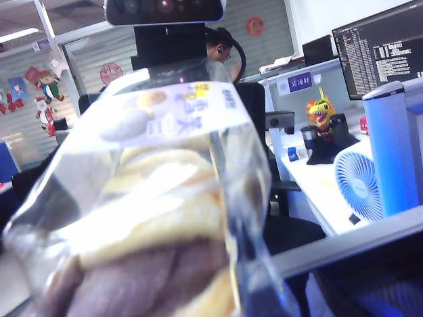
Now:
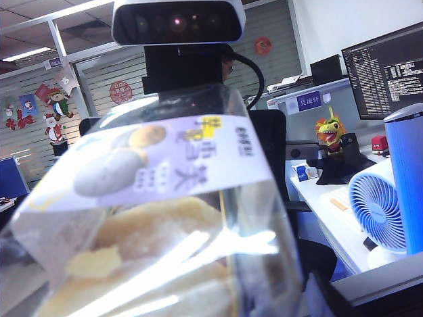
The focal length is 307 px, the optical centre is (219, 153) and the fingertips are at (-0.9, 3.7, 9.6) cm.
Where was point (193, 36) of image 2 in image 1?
[179, 16]
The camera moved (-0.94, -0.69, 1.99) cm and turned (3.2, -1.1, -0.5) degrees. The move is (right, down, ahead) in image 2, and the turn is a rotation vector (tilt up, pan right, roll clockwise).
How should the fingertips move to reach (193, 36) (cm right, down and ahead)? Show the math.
Match in image 1: (179, 16)
Lens distortion: small, but there's too little parallax to triangulate reliably
Estimated depth ≈ 17.7 cm
Right of the camera = (x − centre x) × depth ÷ focal length = (193 − 219) × 17.7 ÷ 307 = -1.5 cm
Down from the camera = (y − centre y) × depth ÷ focal length = (36 − 153) × 17.7 ÷ 307 = -6.7 cm
From the fingertips = (right, down, depth) − fingertips = (-1.5, -6.7, 17.7) − (-0.9, 3.7, 9.6) = (-0.6, -10.4, 8.1) cm
Between the fingers? no
